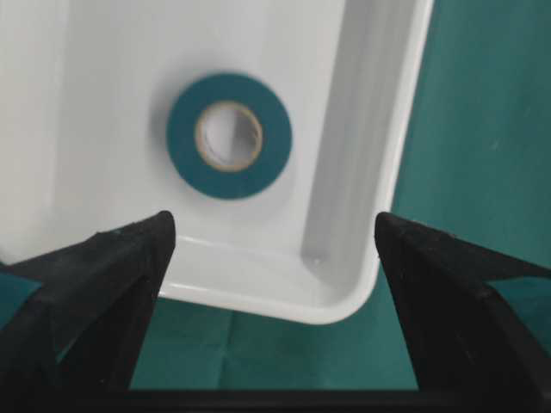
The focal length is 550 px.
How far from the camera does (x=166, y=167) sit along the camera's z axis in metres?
0.33

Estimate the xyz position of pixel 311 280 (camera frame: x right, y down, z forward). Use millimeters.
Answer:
(26, 46, 321)

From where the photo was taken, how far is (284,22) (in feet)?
1.01

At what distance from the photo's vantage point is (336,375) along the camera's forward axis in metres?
0.35

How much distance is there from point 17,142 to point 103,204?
0.196 ft

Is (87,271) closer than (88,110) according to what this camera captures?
Yes

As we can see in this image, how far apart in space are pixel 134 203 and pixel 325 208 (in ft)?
0.38

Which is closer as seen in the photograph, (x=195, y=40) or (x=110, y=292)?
(x=110, y=292)

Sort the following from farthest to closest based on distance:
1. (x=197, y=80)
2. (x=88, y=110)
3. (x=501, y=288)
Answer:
(x=88, y=110) > (x=197, y=80) > (x=501, y=288)

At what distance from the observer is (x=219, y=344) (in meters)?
0.35

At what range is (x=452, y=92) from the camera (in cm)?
31.2

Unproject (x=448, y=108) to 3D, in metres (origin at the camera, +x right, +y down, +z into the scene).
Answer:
(0.104, -0.054, 0.313)

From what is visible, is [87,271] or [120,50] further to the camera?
[120,50]

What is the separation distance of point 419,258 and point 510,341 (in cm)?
3.9

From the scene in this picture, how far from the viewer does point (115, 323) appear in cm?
13.5

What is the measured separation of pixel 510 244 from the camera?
0.33 meters

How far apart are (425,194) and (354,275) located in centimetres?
6.9

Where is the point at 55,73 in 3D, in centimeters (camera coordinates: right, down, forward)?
(-12.2, -7.5, 31.6)

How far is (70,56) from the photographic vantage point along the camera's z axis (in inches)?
12.45

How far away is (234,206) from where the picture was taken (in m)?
0.33

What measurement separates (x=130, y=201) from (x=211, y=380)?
12.6cm

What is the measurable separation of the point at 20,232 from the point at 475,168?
10.46 inches

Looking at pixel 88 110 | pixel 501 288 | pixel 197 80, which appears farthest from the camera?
pixel 88 110
